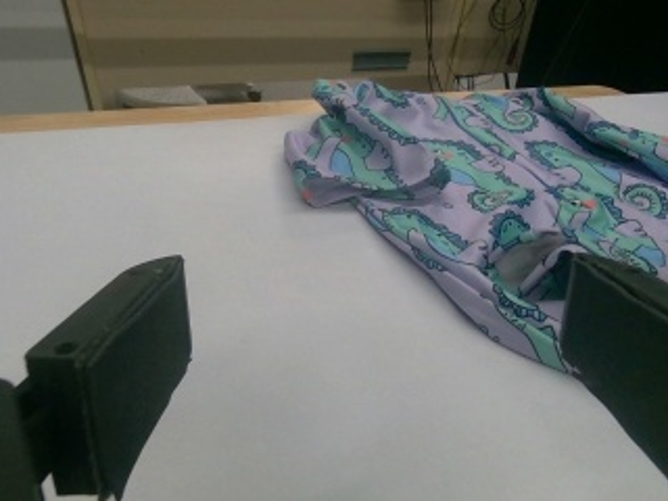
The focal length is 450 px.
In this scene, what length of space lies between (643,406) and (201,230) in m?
0.22

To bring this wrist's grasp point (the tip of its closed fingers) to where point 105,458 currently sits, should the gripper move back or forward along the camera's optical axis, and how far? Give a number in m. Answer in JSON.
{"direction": "back", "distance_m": 0.050}

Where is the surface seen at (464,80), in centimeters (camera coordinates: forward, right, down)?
(167.4, 48.0, -62.8)

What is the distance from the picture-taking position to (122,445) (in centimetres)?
6.8

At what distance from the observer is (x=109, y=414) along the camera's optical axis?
65 mm

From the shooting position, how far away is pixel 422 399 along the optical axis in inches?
6.86

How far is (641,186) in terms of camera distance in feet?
1.07

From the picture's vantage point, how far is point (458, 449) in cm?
15.8

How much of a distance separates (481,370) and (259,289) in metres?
0.11

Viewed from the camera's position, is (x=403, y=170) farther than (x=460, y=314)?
Yes

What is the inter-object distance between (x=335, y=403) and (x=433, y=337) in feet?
0.19

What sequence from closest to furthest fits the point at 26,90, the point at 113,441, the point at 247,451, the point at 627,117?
the point at 113,441, the point at 247,451, the point at 627,117, the point at 26,90

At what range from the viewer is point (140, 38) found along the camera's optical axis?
4.011 ft

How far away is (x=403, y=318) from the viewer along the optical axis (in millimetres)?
209

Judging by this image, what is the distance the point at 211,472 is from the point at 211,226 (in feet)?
0.47

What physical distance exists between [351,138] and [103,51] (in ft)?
3.88

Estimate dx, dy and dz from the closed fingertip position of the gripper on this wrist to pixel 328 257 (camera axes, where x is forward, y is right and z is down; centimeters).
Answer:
(12.8, -1.1, -0.4)

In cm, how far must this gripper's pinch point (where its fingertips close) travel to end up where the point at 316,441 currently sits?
7.4

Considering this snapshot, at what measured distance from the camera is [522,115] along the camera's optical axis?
0.42 metres

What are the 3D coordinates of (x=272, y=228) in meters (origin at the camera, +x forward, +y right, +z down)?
(0.261, -0.036, -0.013)

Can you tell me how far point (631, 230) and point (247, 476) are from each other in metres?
0.27

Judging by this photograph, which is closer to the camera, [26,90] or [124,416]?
[124,416]

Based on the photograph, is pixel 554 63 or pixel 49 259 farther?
pixel 554 63

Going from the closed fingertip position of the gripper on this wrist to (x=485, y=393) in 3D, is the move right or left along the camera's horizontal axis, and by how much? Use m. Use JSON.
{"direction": "right", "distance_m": 0.051}

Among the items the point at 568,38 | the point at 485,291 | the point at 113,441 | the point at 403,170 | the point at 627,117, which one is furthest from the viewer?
the point at 568,38

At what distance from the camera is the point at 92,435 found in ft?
0.20

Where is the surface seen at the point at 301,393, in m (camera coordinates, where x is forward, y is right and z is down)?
(0.172, -0.012, 0.054)
